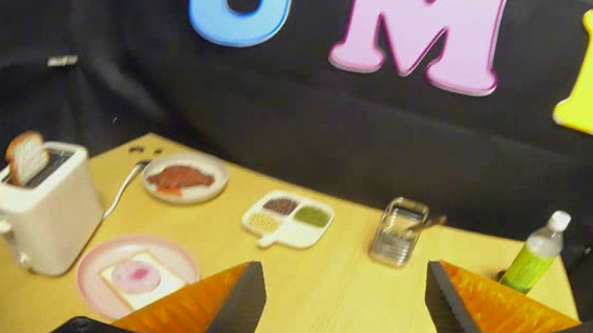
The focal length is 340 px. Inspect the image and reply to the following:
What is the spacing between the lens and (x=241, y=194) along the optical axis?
0.763 m

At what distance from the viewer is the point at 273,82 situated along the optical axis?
2.507 feet

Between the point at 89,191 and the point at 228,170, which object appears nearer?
the point at 89,191

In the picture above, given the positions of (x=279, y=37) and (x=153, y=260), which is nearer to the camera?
(x=153, y=260)

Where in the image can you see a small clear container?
(397, 231)

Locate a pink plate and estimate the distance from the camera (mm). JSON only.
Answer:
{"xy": [94, 284], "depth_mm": 443}

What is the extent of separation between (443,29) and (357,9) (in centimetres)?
17.9

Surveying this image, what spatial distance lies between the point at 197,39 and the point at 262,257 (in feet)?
2.021

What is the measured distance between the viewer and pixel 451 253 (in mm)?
585

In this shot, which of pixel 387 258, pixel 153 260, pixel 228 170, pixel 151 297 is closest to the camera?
pixel 151 297

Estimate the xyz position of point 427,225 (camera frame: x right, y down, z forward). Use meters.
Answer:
(0.231, 0.128, 0.581)

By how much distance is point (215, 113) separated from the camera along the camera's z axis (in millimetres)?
877

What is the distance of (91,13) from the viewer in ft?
2.923

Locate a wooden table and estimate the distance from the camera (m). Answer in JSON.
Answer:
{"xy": [346, 325], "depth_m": 0.444}

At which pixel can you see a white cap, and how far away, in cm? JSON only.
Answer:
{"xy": [559, 221], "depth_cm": 33.9}

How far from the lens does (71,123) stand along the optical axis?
1.058m

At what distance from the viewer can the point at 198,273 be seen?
20.07 inches

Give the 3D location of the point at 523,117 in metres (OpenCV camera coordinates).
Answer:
(0.453, -0.104, 0.579)

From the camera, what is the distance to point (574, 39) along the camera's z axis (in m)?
0.461

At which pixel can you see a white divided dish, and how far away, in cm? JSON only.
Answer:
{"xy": [289, 219], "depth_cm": 66.3}

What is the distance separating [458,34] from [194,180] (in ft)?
2.180

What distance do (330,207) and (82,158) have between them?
493mm

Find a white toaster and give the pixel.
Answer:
(42, 206)
